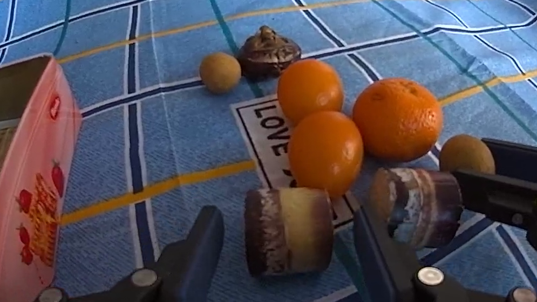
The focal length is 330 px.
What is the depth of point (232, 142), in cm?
17.1
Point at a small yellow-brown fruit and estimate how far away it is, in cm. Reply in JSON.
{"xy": [218, 69], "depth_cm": 19.1}
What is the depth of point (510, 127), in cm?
18.6
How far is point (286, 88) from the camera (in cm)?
17.1
